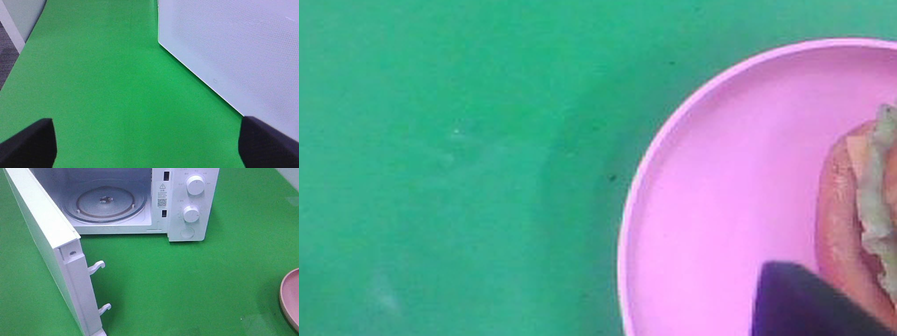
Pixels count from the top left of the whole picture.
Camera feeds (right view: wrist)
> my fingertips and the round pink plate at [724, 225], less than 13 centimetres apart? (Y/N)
N
